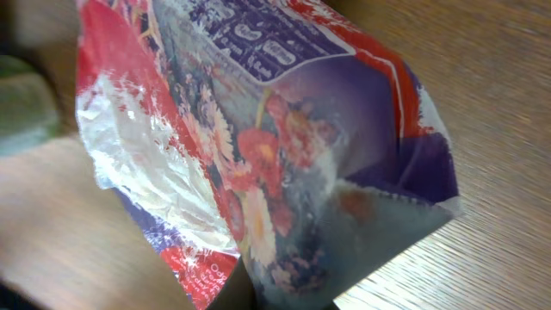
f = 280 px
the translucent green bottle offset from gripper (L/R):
6.7 inches left
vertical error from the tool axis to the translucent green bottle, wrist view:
0.6 inches up
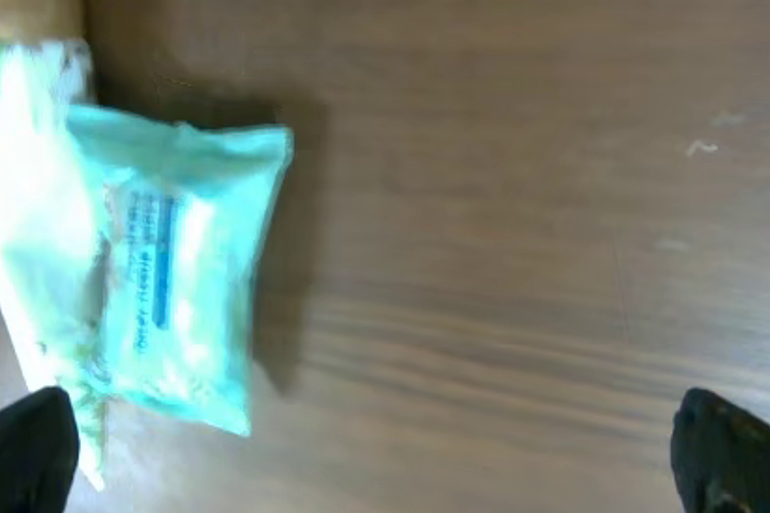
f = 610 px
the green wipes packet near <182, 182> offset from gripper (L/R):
2.6 inches left
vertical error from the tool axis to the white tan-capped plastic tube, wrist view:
1.2 inches up
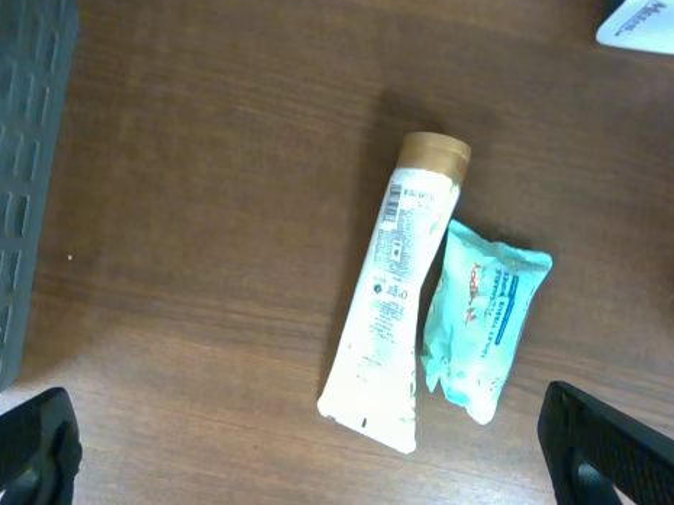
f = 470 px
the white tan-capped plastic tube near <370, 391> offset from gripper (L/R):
1.6 inches right
